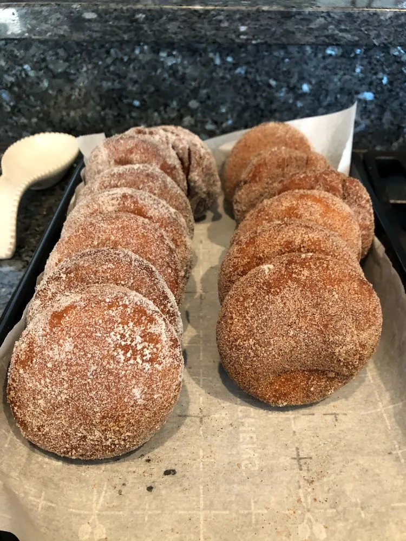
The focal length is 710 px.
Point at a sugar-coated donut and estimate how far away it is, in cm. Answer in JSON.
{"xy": [95, 374], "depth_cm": 36.1}
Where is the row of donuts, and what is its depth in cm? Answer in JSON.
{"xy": [112, 299], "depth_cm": 37.3}
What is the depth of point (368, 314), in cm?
39.7
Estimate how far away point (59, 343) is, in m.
0.366
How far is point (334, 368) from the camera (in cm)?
40.0
